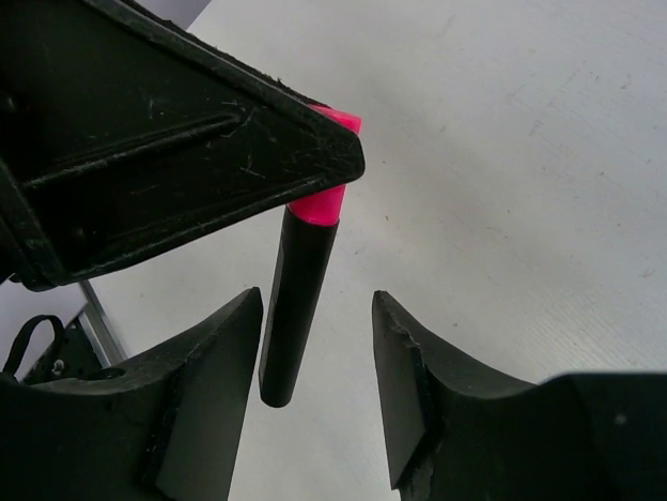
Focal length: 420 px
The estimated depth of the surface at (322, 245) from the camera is 12.6 centimetres.
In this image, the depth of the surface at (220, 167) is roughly 10.5 centimetres.
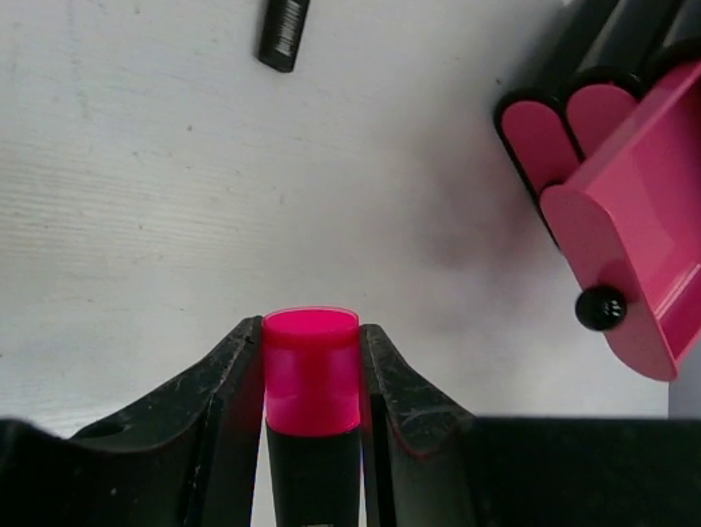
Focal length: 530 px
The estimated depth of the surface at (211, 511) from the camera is 7.4 centimetres.
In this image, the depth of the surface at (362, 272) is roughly 36.6 centimetres.
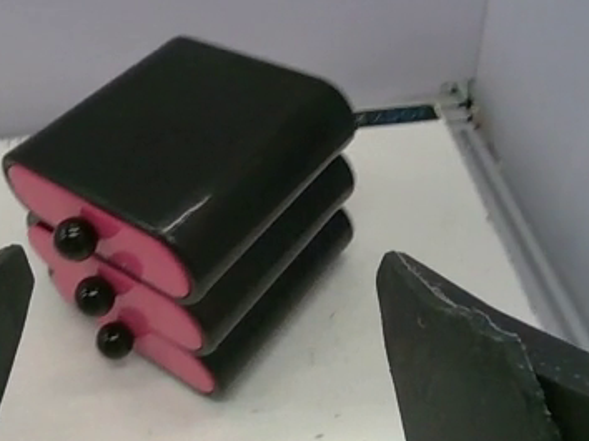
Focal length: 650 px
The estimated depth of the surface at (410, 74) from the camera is 80.0 centimetres.
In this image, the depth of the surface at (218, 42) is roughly 73.5 centimetres.
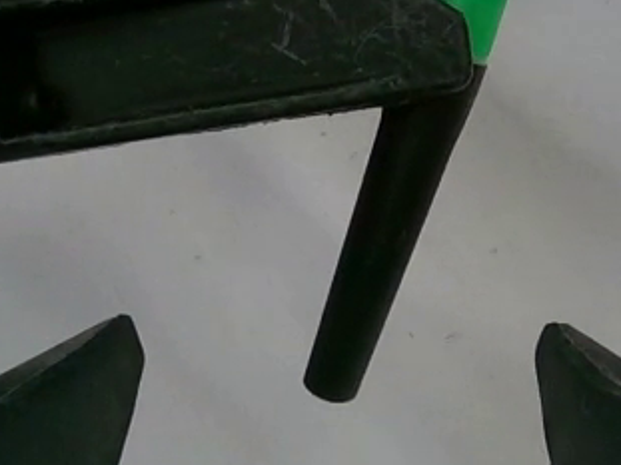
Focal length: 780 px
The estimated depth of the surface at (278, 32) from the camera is 13.2 centimetres.
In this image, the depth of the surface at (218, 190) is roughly 42.8 centimetres.
